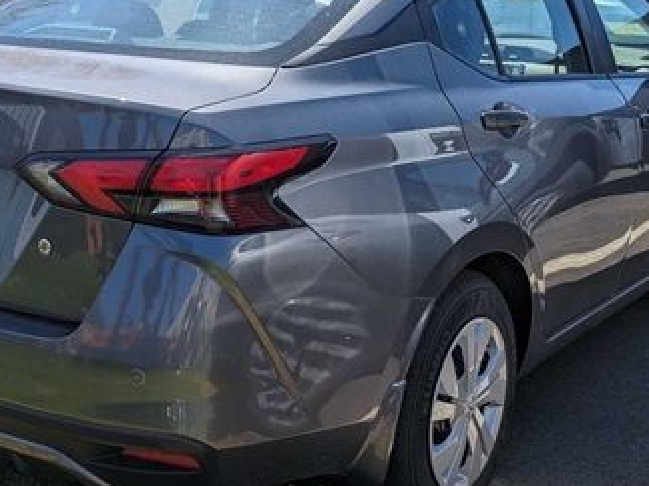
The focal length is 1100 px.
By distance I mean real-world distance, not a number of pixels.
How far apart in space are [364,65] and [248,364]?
868mm

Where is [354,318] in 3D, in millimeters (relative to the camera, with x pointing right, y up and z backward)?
(68, -172, -2528)

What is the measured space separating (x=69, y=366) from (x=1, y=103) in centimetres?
62

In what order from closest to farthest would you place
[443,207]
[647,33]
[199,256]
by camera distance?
1. [199,256]
2. [443,207]
3. [647,33]

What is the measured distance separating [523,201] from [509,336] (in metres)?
0.39

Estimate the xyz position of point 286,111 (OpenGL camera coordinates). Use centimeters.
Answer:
(-9, 30, -247)

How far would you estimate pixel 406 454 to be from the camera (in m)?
2.82

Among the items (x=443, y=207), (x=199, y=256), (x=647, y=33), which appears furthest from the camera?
(x=647, y=33)

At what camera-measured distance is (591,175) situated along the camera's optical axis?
142 inches

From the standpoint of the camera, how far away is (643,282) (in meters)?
4.33

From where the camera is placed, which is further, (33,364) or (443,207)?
(443,207)

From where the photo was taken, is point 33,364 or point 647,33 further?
point 647,33

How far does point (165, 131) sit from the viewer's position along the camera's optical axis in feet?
7.50

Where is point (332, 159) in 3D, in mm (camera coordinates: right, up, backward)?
(18, 191, -2503)

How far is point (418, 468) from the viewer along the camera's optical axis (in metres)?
2.88

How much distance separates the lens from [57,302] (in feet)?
7.74

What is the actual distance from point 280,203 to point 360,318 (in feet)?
1.18

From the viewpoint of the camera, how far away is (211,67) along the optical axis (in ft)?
8.61

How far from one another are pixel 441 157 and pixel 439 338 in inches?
18.3

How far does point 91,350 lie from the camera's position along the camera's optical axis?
229 cm

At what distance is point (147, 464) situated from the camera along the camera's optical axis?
236cm

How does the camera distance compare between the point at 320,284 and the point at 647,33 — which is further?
the point at 647,33

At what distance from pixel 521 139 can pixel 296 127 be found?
39.2 inches
